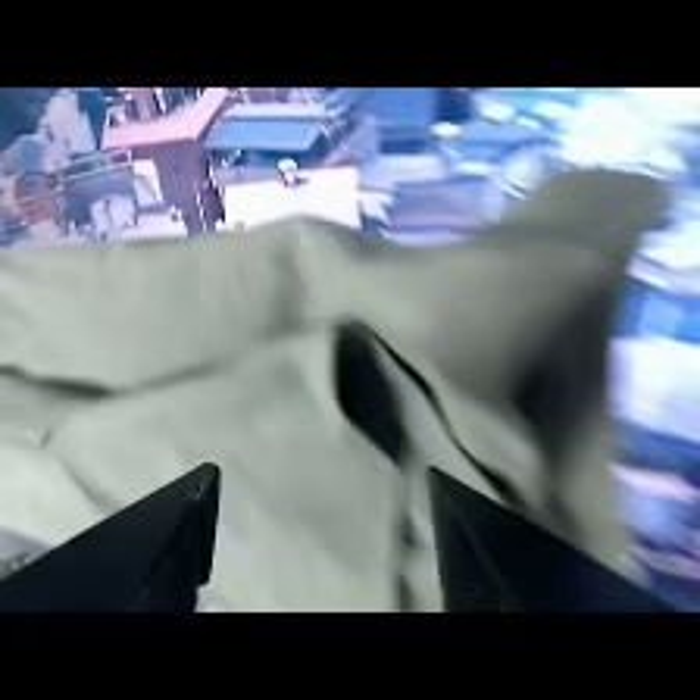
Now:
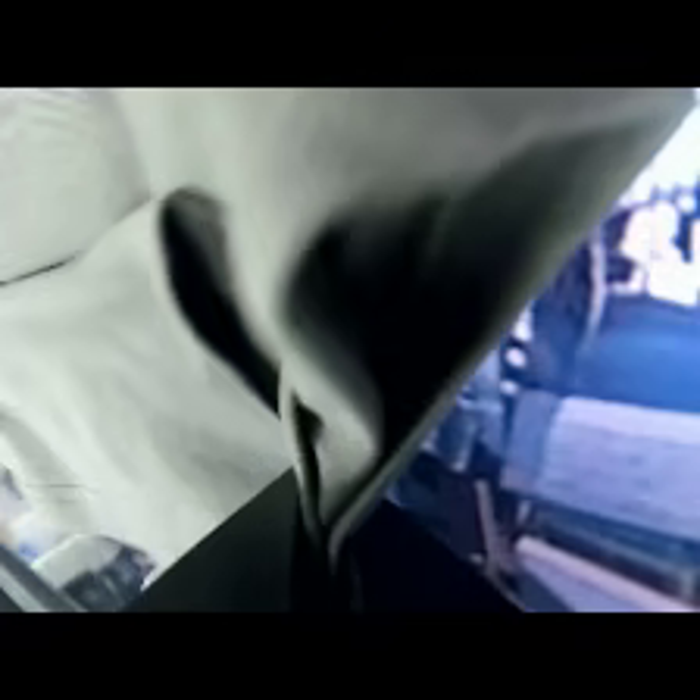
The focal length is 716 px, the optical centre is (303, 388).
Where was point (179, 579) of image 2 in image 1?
on the gripper
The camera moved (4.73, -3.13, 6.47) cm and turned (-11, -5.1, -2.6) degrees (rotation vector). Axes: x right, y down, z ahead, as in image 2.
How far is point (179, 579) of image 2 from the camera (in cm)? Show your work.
Match in image 1: it moves with the camera, so can't triangulate
Depth by eye ≈ 10.8 cm
